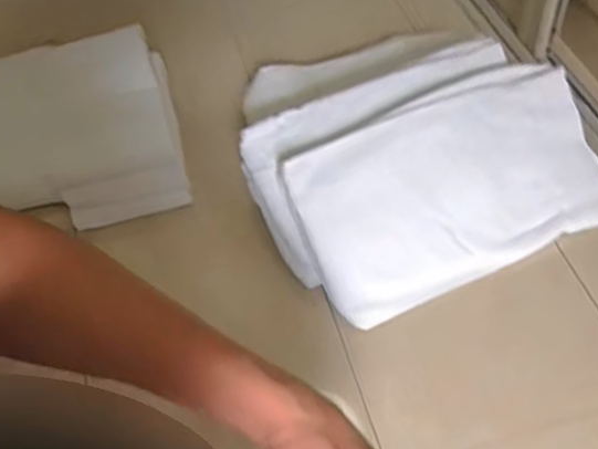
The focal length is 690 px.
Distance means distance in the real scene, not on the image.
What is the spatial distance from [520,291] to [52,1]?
106.1 cm

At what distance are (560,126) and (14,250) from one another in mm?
627

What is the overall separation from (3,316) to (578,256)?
60.3 centimetres

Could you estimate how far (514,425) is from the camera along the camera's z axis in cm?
64.7

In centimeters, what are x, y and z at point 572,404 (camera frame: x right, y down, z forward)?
(25.7, 16.9, 65.7)

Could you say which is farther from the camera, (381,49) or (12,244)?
(381,49)

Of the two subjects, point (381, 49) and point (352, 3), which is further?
point (352, 3)

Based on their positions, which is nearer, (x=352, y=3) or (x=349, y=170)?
(x=349, y=170)

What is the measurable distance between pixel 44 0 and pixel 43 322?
1.145 m

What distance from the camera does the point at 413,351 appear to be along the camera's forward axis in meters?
0.700

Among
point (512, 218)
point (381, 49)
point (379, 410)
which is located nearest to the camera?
point (379, 410)

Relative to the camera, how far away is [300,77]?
923 millimetres

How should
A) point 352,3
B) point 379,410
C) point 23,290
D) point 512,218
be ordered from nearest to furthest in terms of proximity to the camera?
point 23,290
point 379,410
point 512,218
point 352,3

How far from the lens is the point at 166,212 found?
83.9cm

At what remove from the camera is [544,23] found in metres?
0.925

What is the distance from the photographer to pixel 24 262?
0.360 meters

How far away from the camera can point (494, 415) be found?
0.655 meters

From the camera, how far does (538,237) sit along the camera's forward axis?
2.503ft

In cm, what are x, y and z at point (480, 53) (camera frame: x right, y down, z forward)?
(21.5, -20.3, 81.8)

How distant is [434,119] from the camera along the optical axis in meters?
0.750

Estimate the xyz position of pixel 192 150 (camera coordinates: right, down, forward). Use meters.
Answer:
(-0.146, -0.101, 0.954)

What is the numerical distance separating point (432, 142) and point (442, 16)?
0.675 meters

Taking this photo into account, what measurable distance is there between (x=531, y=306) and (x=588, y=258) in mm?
94
